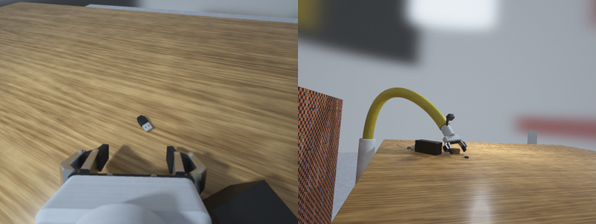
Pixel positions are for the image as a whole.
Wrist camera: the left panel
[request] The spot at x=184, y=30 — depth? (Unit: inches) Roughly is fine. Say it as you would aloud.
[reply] Sixteen inches.
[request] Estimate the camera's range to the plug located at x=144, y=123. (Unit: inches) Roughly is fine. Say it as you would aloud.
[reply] Seven inches.
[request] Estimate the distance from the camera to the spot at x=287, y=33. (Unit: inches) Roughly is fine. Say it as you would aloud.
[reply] Fourteen inches.
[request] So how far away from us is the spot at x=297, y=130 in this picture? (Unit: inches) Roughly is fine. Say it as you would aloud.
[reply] Seven inches.
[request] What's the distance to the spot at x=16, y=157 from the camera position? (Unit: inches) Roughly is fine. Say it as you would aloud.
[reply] Seven inches.
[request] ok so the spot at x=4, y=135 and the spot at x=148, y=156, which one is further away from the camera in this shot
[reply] The spot at x=4, y=135.
